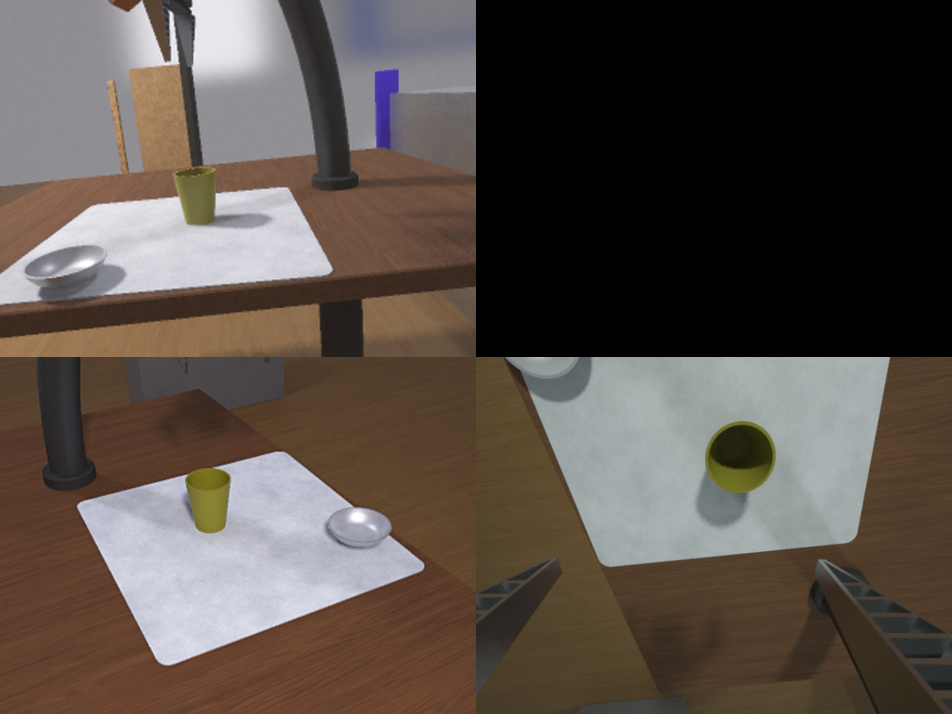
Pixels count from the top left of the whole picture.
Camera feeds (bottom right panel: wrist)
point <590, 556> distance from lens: 1.195 meters.
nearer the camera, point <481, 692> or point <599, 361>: Point <599, 361>.
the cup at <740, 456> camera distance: 0.315 meters.
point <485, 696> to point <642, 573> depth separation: 1.358 meters.
